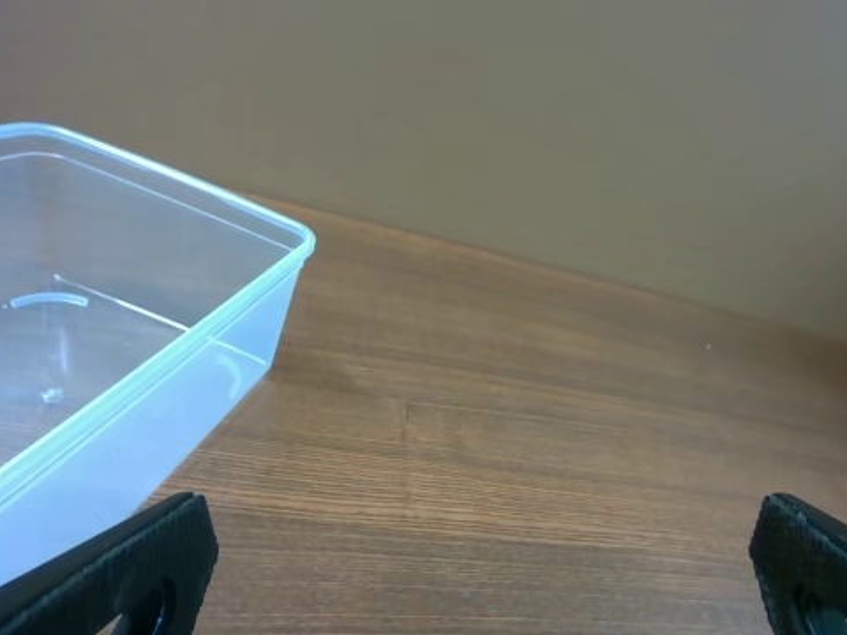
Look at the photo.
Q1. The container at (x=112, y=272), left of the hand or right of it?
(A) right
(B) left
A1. (B) left

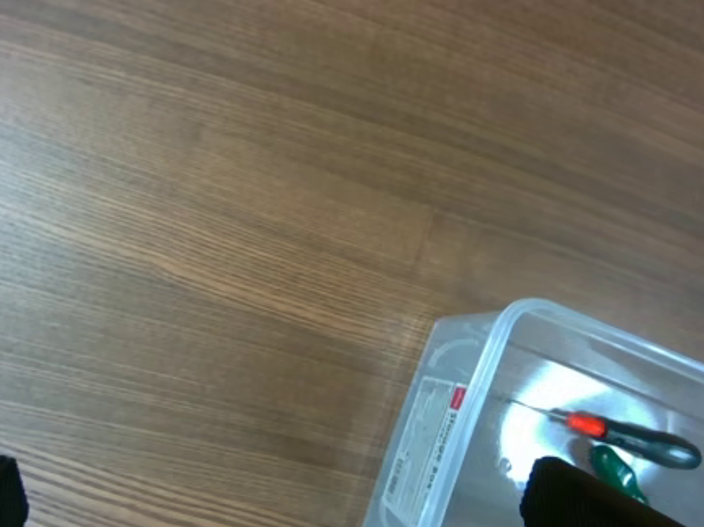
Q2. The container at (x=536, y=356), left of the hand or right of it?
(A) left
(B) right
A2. (B) right

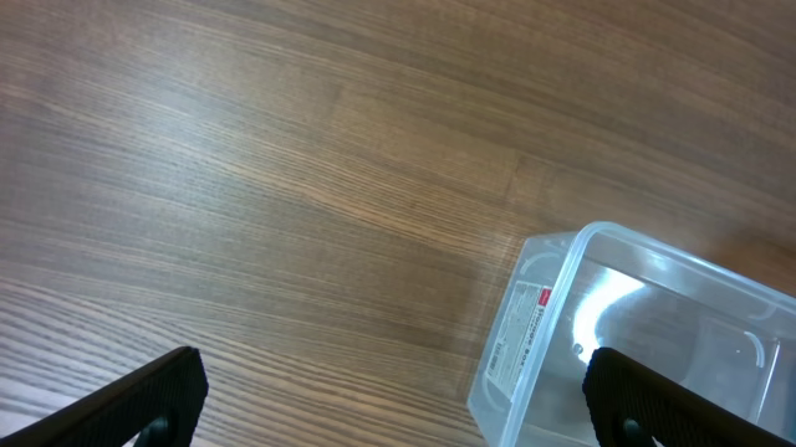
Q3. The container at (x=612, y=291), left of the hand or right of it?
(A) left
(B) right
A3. (B) right

